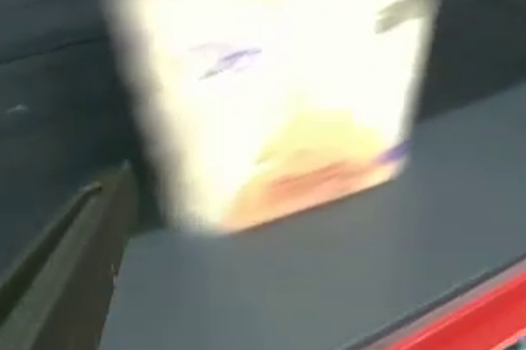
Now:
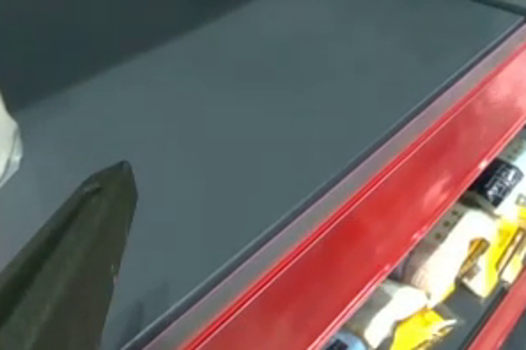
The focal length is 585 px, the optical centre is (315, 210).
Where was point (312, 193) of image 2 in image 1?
out of view
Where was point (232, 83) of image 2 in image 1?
[524, 139]
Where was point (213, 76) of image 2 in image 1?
[511, 131]
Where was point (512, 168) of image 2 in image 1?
out of view
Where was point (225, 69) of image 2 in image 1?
[519, 127]
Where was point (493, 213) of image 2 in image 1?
out of view
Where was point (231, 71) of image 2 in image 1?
[523, 129]
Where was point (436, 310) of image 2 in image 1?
out of view
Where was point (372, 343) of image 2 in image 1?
out of view
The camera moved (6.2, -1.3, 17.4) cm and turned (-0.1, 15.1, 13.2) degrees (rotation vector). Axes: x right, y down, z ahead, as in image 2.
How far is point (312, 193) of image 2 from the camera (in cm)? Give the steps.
Same point in image 1: out of view, so can't triangulate
Depth by eye: about 22.2 cm
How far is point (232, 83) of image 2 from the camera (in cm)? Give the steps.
Same point in image 1: (524, 139)
Lens distortion: small
Corrected for the turn = (524, 139) rotated by (0.1, -15.1, -13.2) degrees = (343, 115)
Shift in x = 343 - 232 = 111 px
Pixels from centre = 343 - 315 = 28 px
Depth = (focal length * move right - pixels from centre * move ahead) / shift = (585 * 6.2 - 28 * 17.4) / 111 = (3627 - 487.2) / 111 = 3139.8 / 111 = 28.3 cm
